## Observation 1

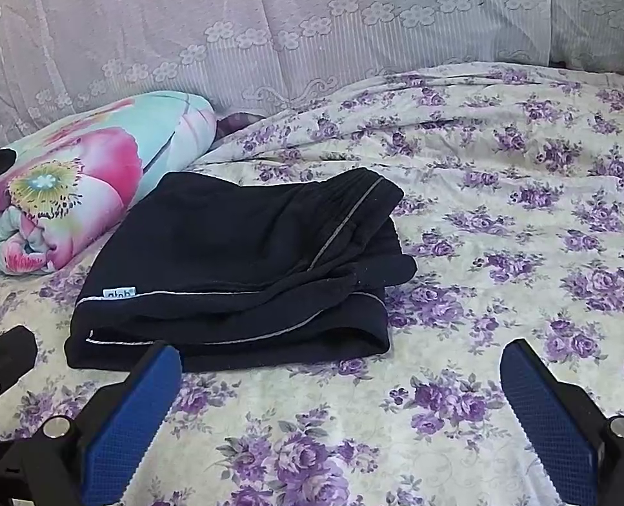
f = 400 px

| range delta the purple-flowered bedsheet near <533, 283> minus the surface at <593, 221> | -8 centimetres |
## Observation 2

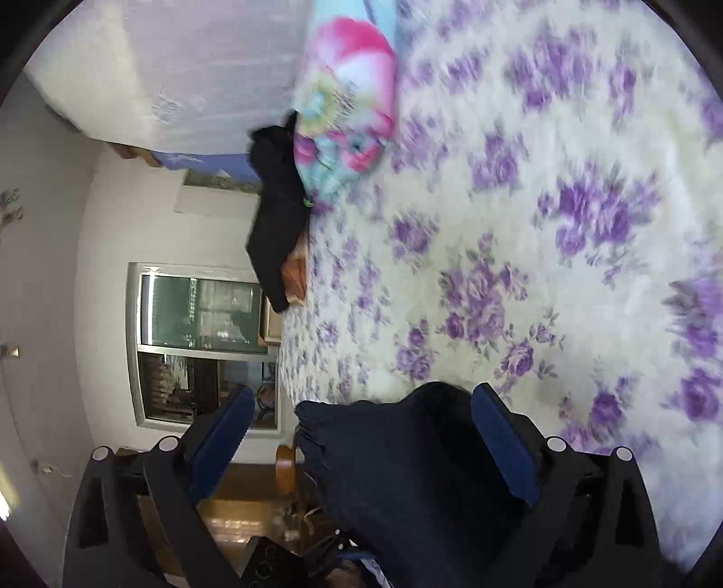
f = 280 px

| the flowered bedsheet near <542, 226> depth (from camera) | 11 centimetres |
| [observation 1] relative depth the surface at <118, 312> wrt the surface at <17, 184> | -10 centimetres |
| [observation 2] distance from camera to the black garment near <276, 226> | 66 centimetres |
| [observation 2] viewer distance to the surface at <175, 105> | 53 centimetres |
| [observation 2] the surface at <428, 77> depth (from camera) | 20 centimetres |
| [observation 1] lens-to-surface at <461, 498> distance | 15 centimetres |
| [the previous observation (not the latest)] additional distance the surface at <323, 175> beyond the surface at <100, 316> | 25 centimetres |
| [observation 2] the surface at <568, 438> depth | 9 centimetres |
